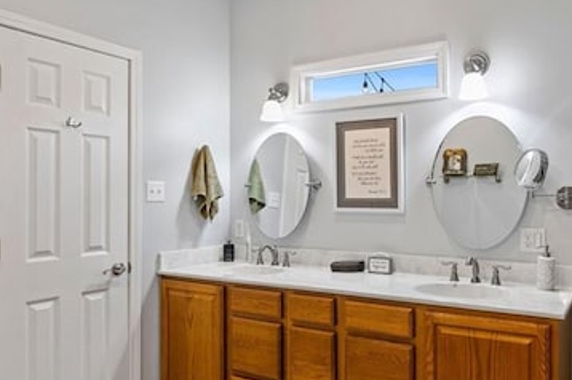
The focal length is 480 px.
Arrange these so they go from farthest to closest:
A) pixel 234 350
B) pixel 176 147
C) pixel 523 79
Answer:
pixel 176 147 → pixel 234 350 → pixel 523 79

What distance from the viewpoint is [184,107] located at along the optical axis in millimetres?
3252

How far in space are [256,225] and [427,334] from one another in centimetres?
162

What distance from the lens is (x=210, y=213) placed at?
3.29m

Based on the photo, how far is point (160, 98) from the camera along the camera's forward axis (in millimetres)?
3120

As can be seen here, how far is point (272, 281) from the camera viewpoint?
2.56m

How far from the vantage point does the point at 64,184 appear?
8.77 feet

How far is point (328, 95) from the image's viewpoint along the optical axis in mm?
3091

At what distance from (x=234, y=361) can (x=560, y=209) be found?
1.89m

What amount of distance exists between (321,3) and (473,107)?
1.24 metres

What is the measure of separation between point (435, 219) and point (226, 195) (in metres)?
1.55

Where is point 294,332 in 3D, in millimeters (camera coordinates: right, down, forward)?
(57, 723, 2452)

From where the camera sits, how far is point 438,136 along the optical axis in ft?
8.49

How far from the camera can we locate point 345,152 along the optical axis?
2.94 metres

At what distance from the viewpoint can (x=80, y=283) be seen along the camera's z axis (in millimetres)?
2737

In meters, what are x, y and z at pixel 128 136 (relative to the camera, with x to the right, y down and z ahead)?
(-0.86, -0.30, 2.94)

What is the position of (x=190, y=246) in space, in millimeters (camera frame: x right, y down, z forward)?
(-588, 369, 3267)

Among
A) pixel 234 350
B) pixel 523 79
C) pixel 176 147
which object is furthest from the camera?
pixel 176 147

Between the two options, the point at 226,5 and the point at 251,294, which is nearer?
the point at 251,294

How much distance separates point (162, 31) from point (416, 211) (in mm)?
1904

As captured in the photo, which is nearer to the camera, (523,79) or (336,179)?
(523,79)

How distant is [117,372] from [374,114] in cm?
207

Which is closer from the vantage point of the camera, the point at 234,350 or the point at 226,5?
the point at 234,350
